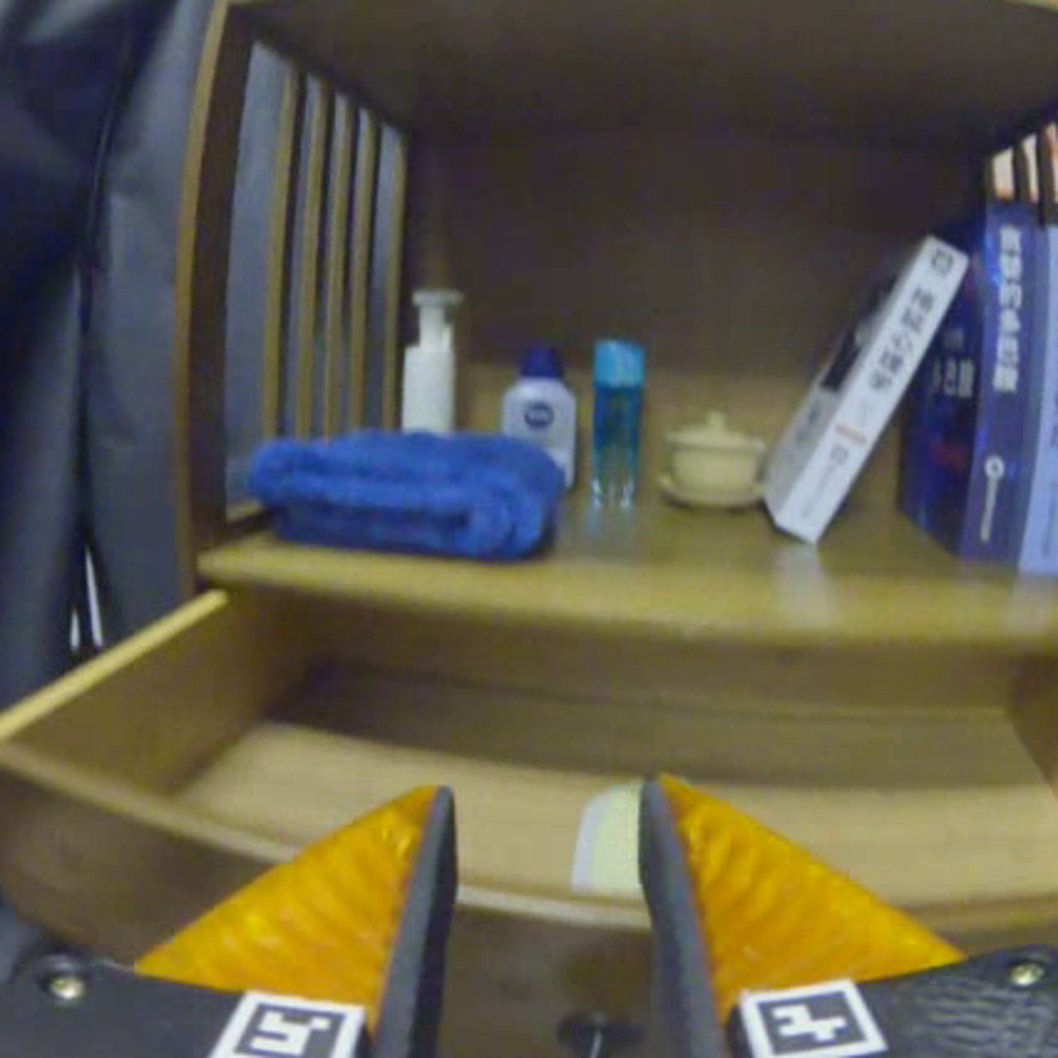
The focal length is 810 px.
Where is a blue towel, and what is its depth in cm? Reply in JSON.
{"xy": [393, 492], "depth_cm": 44.6}
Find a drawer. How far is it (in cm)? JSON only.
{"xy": [999, 786], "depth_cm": 38.8}
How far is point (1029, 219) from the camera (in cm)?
44.5
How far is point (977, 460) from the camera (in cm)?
47.9
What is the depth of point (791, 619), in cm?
38.0
